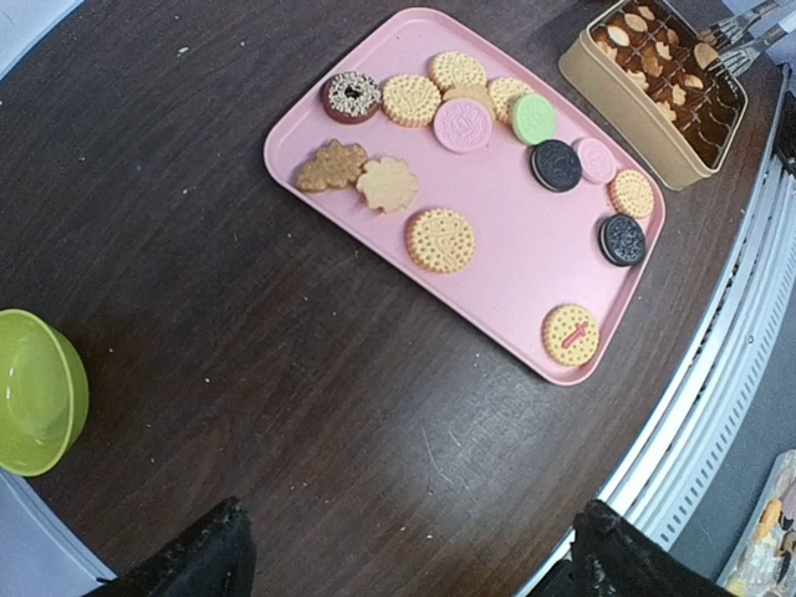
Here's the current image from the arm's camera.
**The pink tray @ column 540, row 261 left of the jaws?**
No

**Which direction in the image should the black cookie @ column 556, row 168 move to be in line with the gripper? Say right or left.**
Left

**Will the fingertips go beyond the tan box @ column 587, row 67 if the gripper is pushed forward 13 centimetres?**
No

**As seen in the frame, on which horizontal side of the fingertips is the tan box @ column 587, row 67?**
Right

